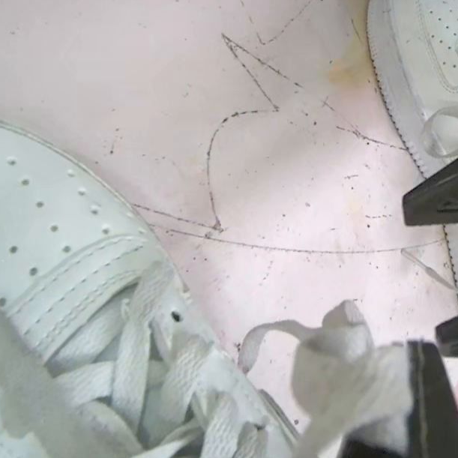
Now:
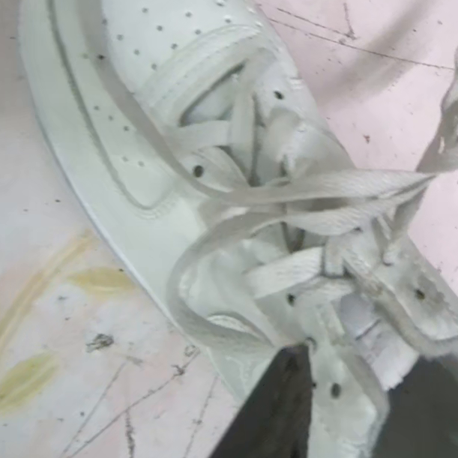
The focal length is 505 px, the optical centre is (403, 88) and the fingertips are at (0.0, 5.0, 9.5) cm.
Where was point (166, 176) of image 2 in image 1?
out of view
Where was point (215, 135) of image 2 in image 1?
[94, 384]
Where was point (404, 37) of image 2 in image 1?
[273, 224]
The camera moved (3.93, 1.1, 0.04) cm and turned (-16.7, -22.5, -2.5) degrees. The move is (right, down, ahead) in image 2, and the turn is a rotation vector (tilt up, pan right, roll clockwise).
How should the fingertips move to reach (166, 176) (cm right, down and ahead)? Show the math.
In image 1: out of view, so can't triangulate
Estimated depth ~ 17.1 cm
Right of the camera ~ -8.0 cm
Down from the camera ~ 2.8 cm
Offset = (right, down, depth) - fingertips = (-8.0, 2.8, 17.1) - (0.0, 5.0, 9.5) = (-8.0, -2.2, 7.6) cm
Would the fingertips close on that exact spot? no
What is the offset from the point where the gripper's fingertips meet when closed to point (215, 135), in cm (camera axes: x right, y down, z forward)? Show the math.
In image 1: (94, 384)
Lens distortion: small
Corrected for the turn = (94, 384) rotated by (16.7, 22.5, 2.5) degrees = (335, 179)
Disparity in x = 335 - 215 = 120 px
Pixels from centre = 335 - 403 = -68 px
Depth = (focal length * move right - pixels from centre * move ahead) / disparity = (505 * 3.93 - (-68) * 0.04) / 120 = (1984.65 - (-2.72)) / 120 = 1987.37 / 120 = 16.6 cm
Right of the camera = (x - centre x) * depth / focal length = (215 - 403) * 16.6 / 505 = -6.2 cm
Down from the camera = (y - centre y) * depth / focal length = (135 - 88) * 16.6 / 505 = 1.5 cm
Offset = (right, down, depth) - fingertips = (-6.2, 1.5, 16.6) - (0.0, 5.0, 9.5) = (-6.2, -3.5, 7.1) cm
Would the fingertips close on that exact spot? no
